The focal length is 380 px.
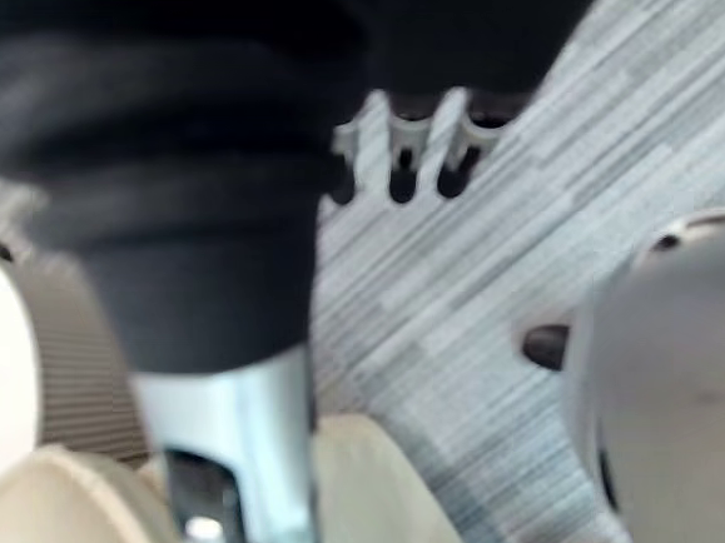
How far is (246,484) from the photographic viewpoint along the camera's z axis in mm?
84

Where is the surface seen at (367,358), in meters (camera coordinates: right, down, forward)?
(0.007, 0.132, 0.566)

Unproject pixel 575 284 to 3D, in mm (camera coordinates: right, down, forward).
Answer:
(274, 18, 502)

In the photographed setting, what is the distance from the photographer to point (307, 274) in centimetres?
7.0

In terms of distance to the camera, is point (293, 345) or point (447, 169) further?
point (447, 169)

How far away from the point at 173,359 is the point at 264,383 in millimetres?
19

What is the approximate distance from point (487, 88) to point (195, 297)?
0.069 meters

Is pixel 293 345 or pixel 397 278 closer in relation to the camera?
pixel 293 345

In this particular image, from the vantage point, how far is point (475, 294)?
0.540m

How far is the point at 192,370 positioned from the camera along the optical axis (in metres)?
0.076

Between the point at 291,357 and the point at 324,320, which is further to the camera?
the point at 324,320

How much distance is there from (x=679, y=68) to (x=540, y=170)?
21.2 cm

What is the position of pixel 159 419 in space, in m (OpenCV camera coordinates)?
(-0.046, 0.033, 0.081)

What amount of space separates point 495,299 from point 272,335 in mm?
495

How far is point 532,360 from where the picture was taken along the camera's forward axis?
488mm

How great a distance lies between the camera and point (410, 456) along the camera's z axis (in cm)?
51.2

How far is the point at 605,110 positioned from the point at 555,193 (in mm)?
131

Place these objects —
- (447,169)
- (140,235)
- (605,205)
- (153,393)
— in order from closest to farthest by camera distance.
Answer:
(140,235) → (153,393) → (447,169) → (605,205)

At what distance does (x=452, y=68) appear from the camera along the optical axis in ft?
0.224

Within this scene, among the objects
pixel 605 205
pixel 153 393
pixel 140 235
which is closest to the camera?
pixel 140 235

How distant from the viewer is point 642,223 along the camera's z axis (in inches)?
19.48

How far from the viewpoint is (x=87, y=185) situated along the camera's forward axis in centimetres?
5.7

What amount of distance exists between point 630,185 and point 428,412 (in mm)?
397
